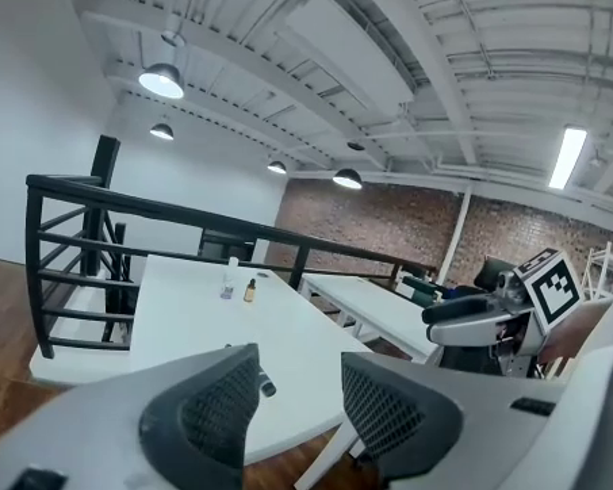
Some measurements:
Query: The point at (280, 355) and the point at (253, 203): how much farther off is the second one (m)? Roughly is fine. Answer in a sentence.
Result: The depth gap between the point at (280, 355) and the farther point at (253, 203) is 6.1 meters.
Query: Which is farther from the spot the photo was taken from, the point at (282, 217) or the point at (440, 307)? Answer in a sentence.
Result: Ranking the point at (282, 217) and the point at (440, 307) by depth, the farther comes out as the point at (282, 217).
Query: Measure the straight-line distance from the point at (253, 203) to the point at (252, 156). (Unit: m) Roughly is fine. Answer in a sentence.
Result: Taking depth into account, the point at (253, 203) and the point at (252, 156) are 1.5 meters apart.
Query: Judging by depth only, is the point at (455, 274) nearer to the viewer than the point at (252, 156)? Yes or no?
Result: yes
Query: Distance of the point at (149, 337) from the lens (m)? Roughly is fine. Answer in a sentence.
Result: By my estimate, the point at (149, 337) is 0.3 meters from the camera.
